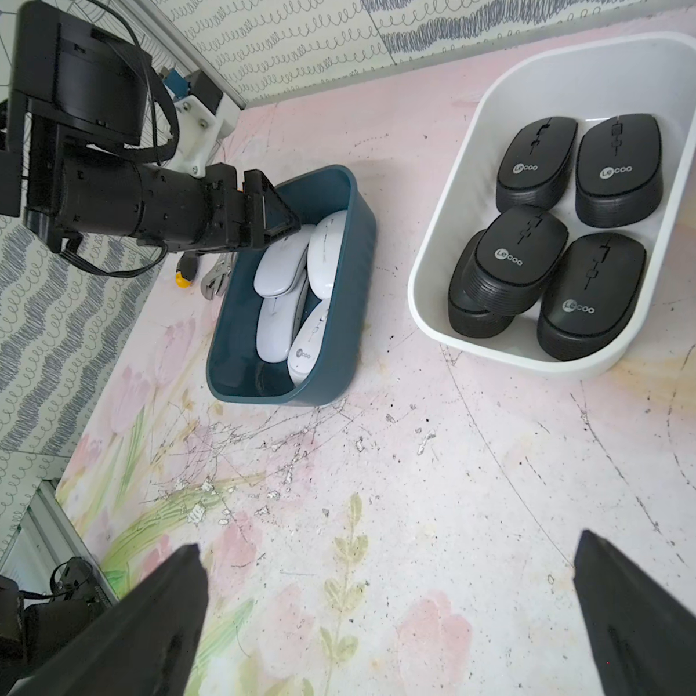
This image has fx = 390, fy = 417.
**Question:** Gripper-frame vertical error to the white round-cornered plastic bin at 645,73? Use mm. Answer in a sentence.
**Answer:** The TCP, moving up or down in the gripper's frame to center on the white round-cornered plastic bin at 645,73, needs to go 125 mm up.

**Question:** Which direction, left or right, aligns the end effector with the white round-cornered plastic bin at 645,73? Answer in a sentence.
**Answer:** Compared with the jaws, the white round-cornered plastic bin at 645,73 is off to the right.

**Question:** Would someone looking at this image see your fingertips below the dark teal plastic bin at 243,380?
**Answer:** Yes.

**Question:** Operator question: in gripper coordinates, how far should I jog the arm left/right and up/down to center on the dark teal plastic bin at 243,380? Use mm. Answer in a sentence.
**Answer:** To line the gripper up with the dark teal plastic bin at 243,380 in its own frame, it should move 163 mm left and 145 mm down.

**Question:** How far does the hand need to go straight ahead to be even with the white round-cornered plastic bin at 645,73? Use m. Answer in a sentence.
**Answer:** The fingertips would draw even with the white round-cornered plastic bin at 645,73 after a forward move of 0.285 m.

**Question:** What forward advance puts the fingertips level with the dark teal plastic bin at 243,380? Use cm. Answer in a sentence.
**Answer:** The forward offset of the dark teal plastic bin at 243,380 from the gripper's fingertips along the gripper's pointing direction is 30.8 cm.

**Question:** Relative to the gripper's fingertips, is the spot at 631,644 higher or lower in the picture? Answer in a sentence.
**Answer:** In the picture, the spot at 631,644 appears lower than the gripper's fingertips.

